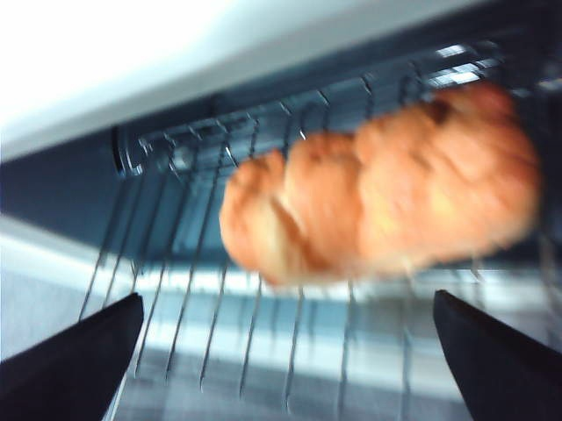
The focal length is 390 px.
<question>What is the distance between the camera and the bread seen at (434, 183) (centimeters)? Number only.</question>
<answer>10.5</answer>
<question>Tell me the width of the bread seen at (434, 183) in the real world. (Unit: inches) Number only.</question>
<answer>2.0</answer>
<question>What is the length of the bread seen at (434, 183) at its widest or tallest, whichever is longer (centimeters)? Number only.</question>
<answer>10.0</answer>
